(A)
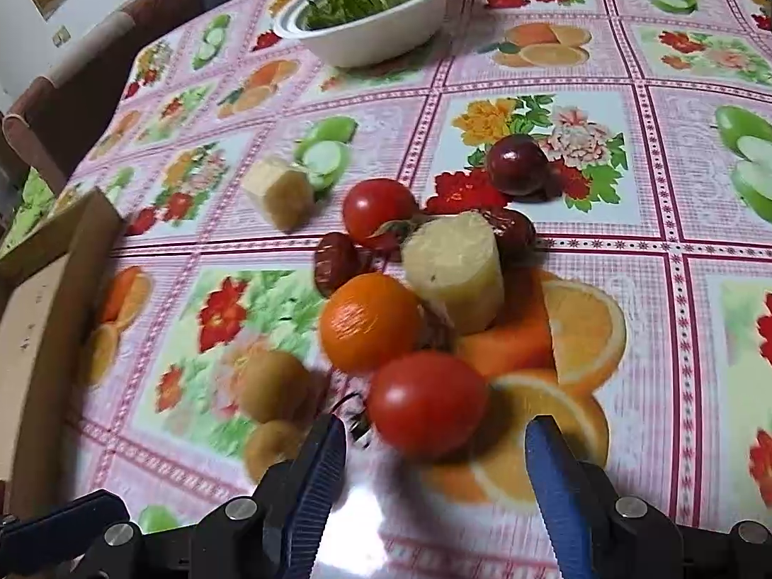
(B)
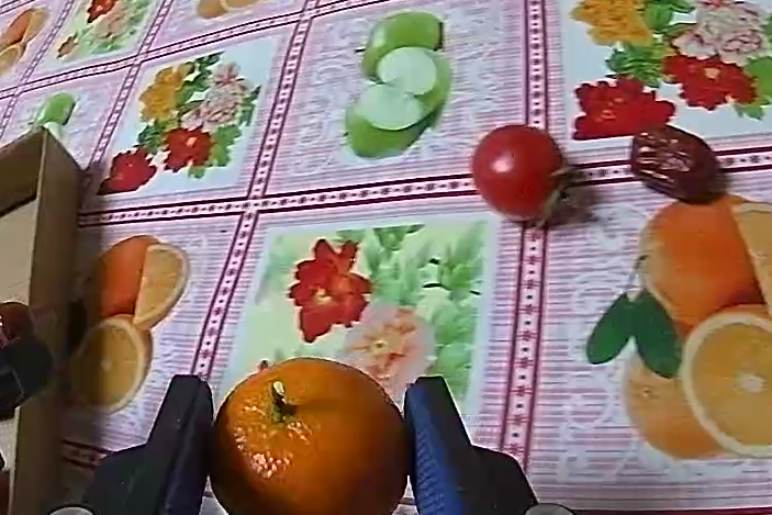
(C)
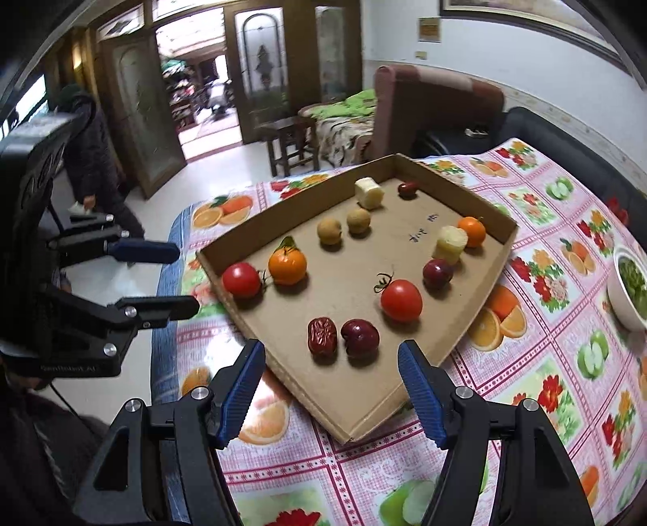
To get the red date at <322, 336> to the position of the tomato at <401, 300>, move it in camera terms 5.9 centimeters right, 2.5 centimeters up and 0.6 centimeters forward.
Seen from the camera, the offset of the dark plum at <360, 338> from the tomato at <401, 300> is 3.3 centimeters left, 2.5 centimeters down and 1.2 centimeters back.
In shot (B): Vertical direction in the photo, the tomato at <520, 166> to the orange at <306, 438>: down.
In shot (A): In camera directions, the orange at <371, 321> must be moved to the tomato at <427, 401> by 1.7 centimeters right, 2.1 centimeters down and 1.6 centimeters back.
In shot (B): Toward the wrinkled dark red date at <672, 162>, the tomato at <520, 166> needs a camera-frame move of 4.8 centimeters right, 0.1 centimeters up and 1.9 centimeters back.
